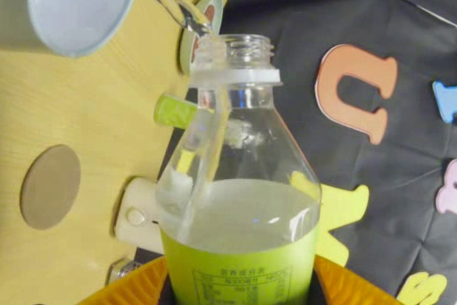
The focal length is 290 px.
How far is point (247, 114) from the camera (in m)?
0.099
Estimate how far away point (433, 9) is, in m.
0.840
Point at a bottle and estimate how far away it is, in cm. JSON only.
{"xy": [240, 190], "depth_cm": 9.1}
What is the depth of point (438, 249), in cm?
89.5
